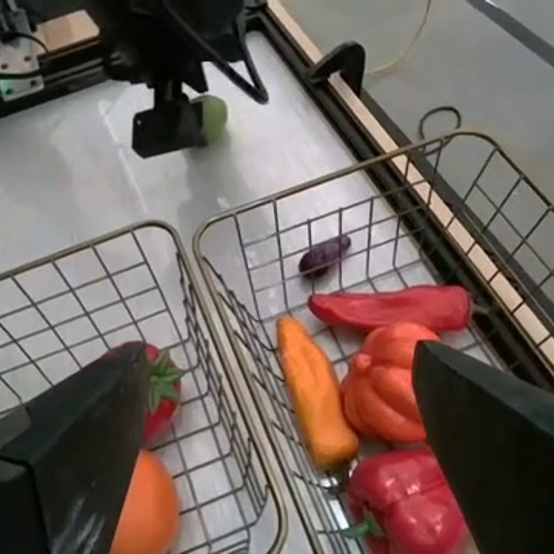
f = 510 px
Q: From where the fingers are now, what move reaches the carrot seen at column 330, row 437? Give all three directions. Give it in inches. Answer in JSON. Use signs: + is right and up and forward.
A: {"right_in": 2, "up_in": -7, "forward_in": 8}
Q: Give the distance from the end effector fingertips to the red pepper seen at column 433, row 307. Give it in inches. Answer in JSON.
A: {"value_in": 12}
